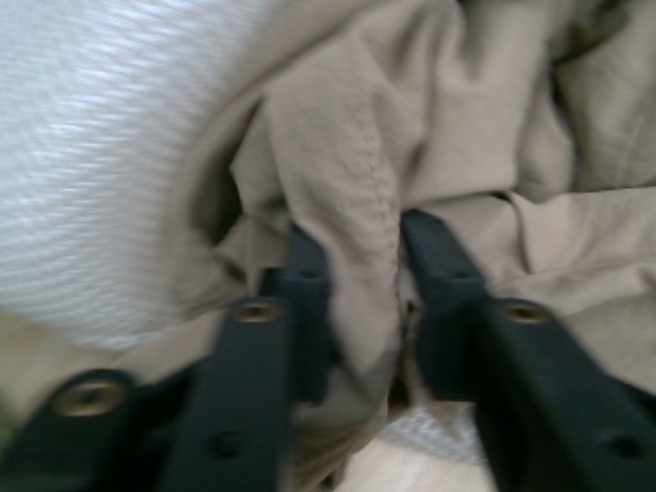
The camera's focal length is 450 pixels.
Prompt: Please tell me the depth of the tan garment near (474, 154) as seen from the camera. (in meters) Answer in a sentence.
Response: Relative to the camera, the tan garment near (474, 154) sits at a depth of 0.105 meters.

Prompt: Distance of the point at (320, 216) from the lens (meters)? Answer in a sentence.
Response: The point at (320, 216) has a depth from the camera of 0.089 meters.

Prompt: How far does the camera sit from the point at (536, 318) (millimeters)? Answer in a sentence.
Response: Relative to the camera, the point at (536, 318) sits at a depth of 68 millimeters.

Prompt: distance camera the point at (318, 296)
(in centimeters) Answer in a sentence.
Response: The camera is separated from the point at (318, 296) by 7.8 centimeters.

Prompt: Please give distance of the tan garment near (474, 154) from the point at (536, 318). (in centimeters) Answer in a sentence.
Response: The direct distance between the tan garment near (474, 154) and the point at (536, 318) works out to 5.0 centimeters.

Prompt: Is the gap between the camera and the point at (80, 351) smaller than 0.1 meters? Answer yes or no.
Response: No.

